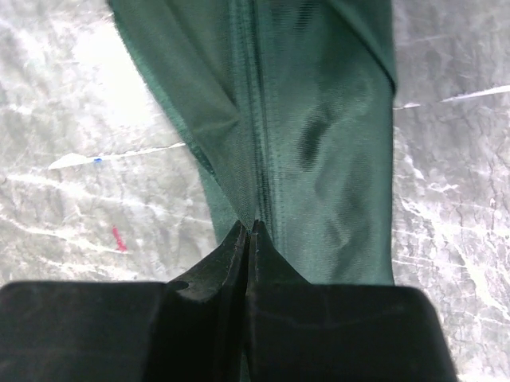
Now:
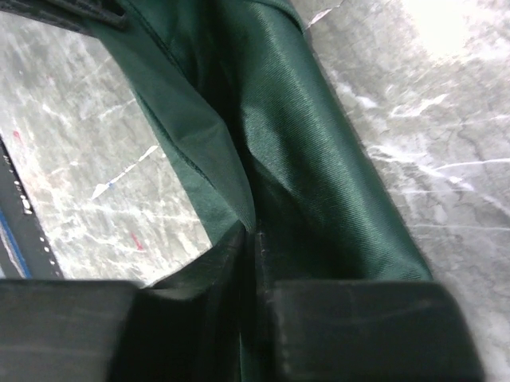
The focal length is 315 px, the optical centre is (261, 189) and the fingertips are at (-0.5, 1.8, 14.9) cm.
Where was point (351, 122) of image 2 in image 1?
[404, 183]
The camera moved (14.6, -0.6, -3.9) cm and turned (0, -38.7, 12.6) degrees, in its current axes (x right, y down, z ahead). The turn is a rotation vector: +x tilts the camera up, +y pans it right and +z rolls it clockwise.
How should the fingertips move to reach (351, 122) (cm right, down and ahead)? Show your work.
In image 1: (404, 183)
Lens distortion: small
With the camera's turn undone = (404, 183) rotated by (0, 38.7, -12.6) degrees = (865, 75)
Shift in x = 865 - 351 = 514 px
Pixels from centre = 865 - 261 = 604 px
Depth = (focal length * move right - pixels from centre * move ahead) / shift = (315 * 14.6 - 604 * (-3.9)) / 514 = (4599 - (-2355.6)) / 514 = 6954.6 / 514 = 13.5 cm
Right of the camera = (x - centre x) * depth / focal length = (351 - 261) * 13.5 / 315 = 3.9 cm
Down from the camera = (y - centre y) * depth / focal length = (122 - 189) * 13.5 / 315 = -2.9 cm
Offset = (right, down, depth) - fingertips = (3.9, -2.9, 13.5) - (-0.5, 1.8, 14.9) = (4.4, -4.7, -1.4) cm
Is that point where the fingertips would close? no
